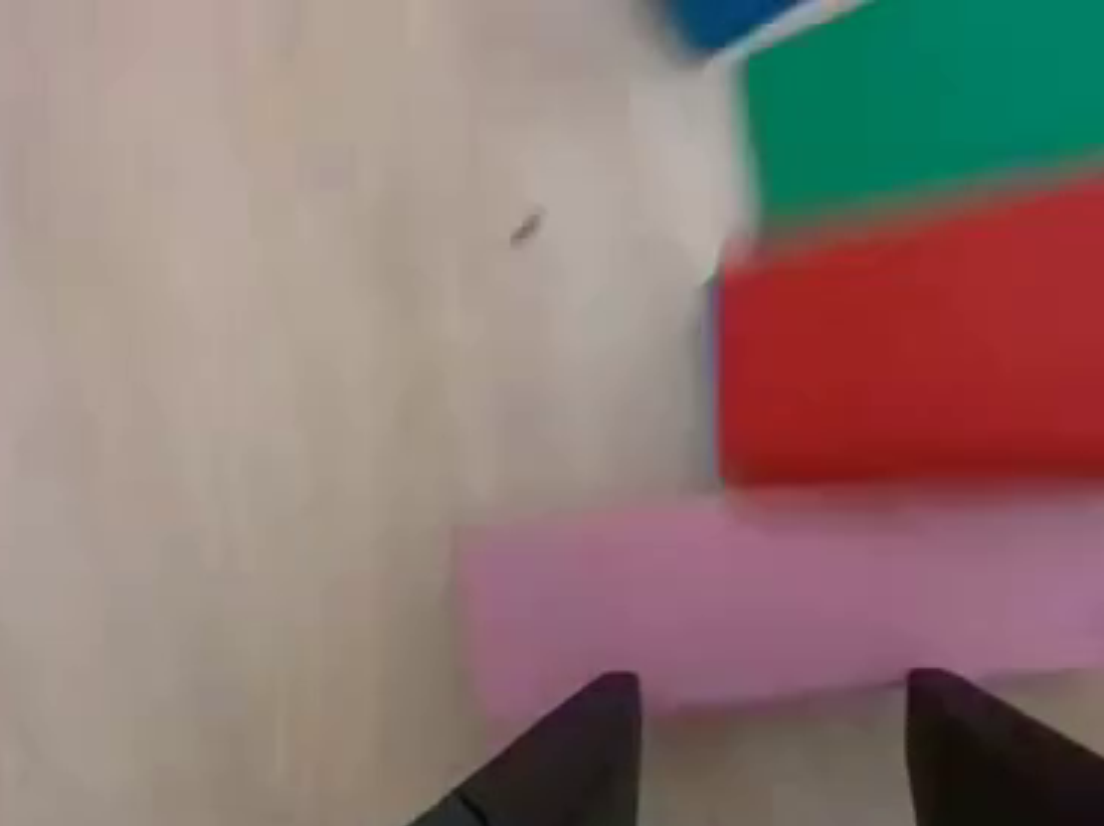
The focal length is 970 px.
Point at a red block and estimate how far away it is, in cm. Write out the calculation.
Pixel: (1090, 326)
Opposite edges: (1035, 193), (1039, 476)
Span in the image = √((1039 − 1035)² + (476 − 193)²) = 283 px
True span ≈ 2.9 cm
Depth = focal length × true span ÷ span in the image = 970 × 2.9 ÷ 283 = 9.9 cm
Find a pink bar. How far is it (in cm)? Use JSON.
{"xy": [786, 594], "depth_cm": 12.2}
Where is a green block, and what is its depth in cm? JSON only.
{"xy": [938, 93], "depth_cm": 11.8}
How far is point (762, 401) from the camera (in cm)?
10.8
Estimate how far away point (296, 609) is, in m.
0.132
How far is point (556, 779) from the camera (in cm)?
7.6
